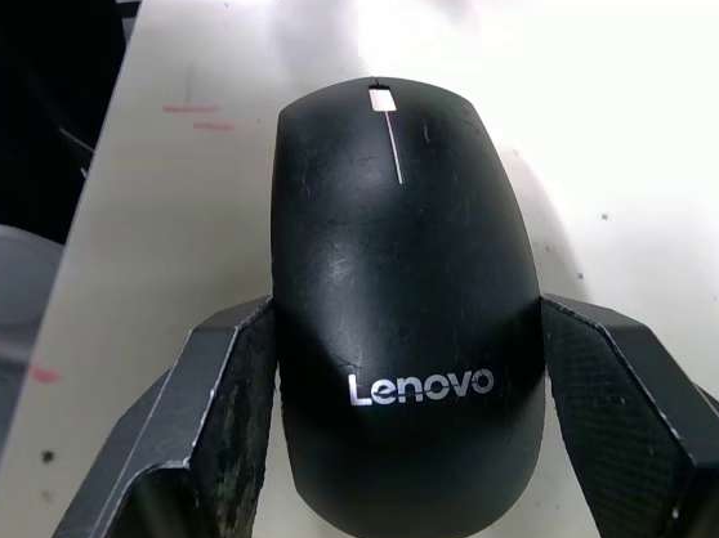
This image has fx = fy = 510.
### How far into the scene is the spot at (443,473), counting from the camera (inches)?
3.3in

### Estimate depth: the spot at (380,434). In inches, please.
3.3in

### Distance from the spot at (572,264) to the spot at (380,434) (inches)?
4.4in

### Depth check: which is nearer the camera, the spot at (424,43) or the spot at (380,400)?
the spot at (380,400)

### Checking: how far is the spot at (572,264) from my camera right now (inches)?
6.6in

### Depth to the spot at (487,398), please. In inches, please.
3.4in

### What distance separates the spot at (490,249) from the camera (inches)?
3.9in

